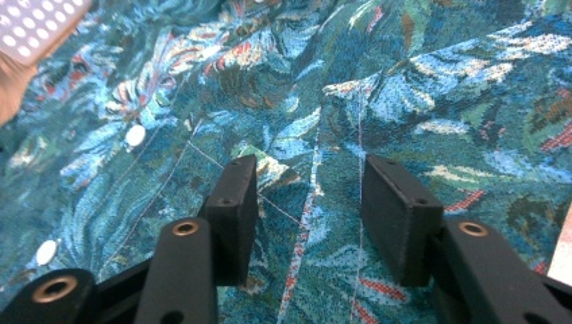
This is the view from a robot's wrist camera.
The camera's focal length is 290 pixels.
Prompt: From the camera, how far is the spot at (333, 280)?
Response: Roughly 0.094 m from the viewpoint.

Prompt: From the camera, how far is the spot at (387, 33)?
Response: Roughly 0.128 m from the viewpoint.

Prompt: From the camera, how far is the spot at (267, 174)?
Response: Roughly 0.122 m from the viewpoint.

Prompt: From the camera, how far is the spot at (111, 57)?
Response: Roughly 0.249 m from the viewpoint.

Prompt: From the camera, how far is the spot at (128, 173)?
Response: Roughly 0.160 m from the viewpoint.

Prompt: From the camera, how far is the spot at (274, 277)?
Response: Roughly 0.102 m from the viewpoint.

